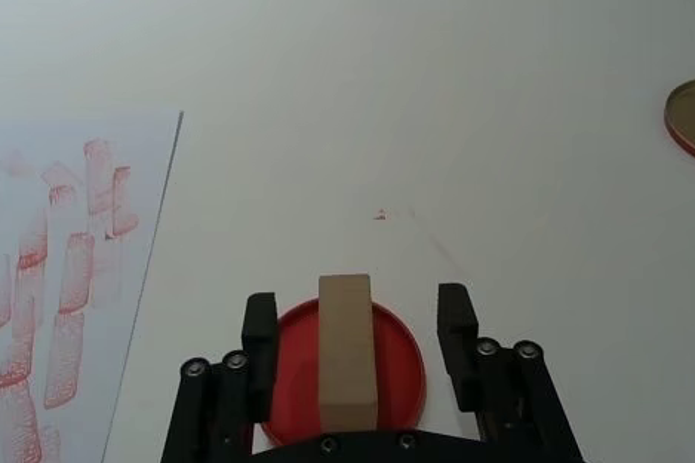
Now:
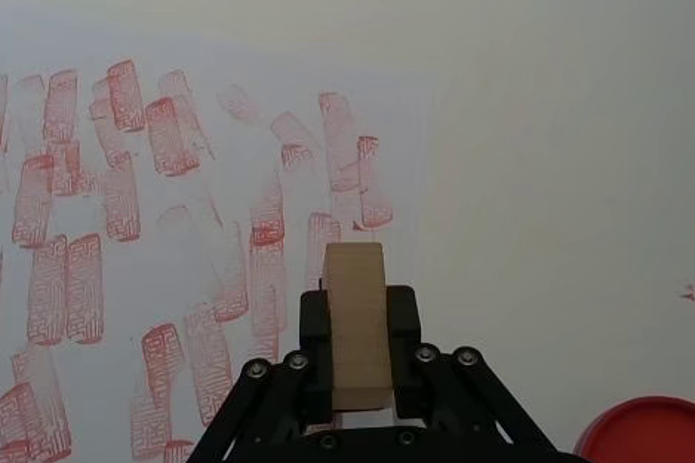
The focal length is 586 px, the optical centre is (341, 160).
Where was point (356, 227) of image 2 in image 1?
[107, 237]
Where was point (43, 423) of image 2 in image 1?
out of view
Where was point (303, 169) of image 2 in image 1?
[65, 203]
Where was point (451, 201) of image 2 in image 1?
[187, 201]
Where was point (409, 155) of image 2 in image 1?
[155, 174]
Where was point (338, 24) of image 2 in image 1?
[103, 90]
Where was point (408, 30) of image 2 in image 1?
[160, 82]
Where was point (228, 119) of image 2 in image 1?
[6, 179]
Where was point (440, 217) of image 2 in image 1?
[178, 215]
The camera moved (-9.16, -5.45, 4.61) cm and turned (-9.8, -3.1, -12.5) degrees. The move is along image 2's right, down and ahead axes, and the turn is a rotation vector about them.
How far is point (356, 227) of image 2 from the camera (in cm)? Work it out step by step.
In image 1: (107, 237)
Lens distortion: small
With the camera's turn undone = (107, 237) rotated by (9.8, 3.1, 12.5) degrees = (143, 89)
Parallax in x = 143 − 356 = -213 px
Pixels from centre = 143 − 341 = -198 px
Depth = (focal length × move right − pixels from centre × move ahead) / parallax = (586 × (-9.16) − (-198) × 4.61) / (-213) = (-5367.76 − (-912.78)) / (-213) = -4454.98 / (-213) = 20.9 cm
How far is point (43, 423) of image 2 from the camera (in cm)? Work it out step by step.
In image 1: out of view, so can't triangulate
Depth by eye ≈ 17.0 cm
